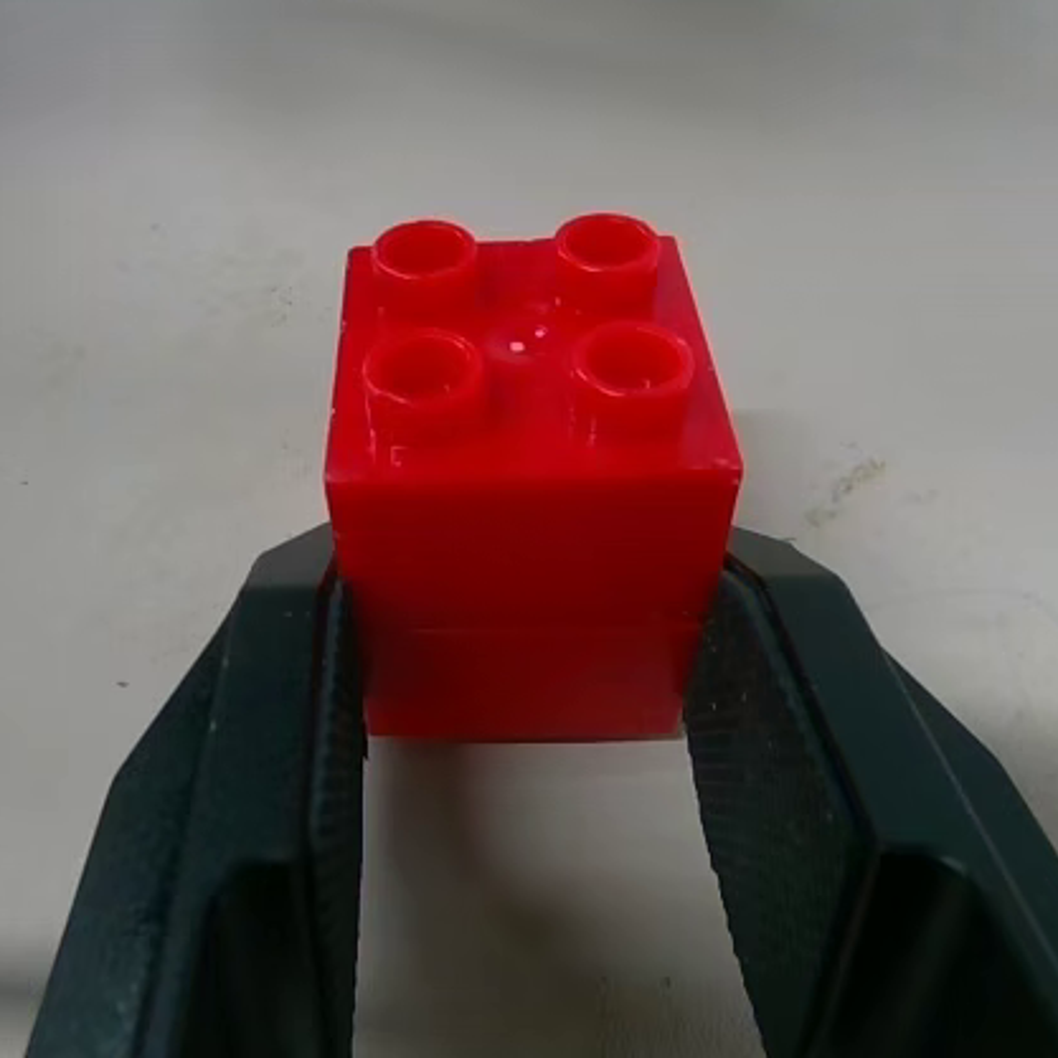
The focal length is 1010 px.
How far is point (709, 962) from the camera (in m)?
0.08
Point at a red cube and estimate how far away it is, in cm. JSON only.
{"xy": [531, 450], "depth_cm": 7.4}
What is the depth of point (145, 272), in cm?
13.9
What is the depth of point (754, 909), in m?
0.07
